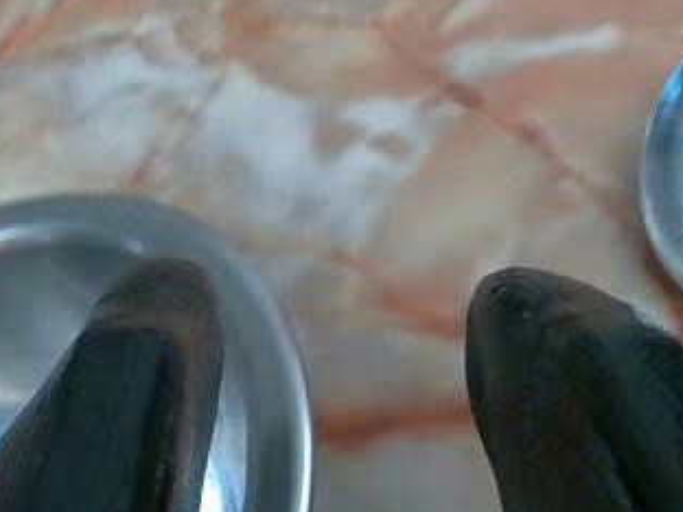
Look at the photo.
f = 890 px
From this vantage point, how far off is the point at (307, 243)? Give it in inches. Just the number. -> 7.8
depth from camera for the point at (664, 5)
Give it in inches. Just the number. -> 8.3
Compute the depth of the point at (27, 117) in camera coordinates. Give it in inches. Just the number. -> 10.8
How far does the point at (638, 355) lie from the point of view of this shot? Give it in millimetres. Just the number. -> 74
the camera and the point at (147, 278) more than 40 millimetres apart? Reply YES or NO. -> YES.
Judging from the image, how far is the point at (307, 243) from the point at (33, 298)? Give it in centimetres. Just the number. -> 6.1
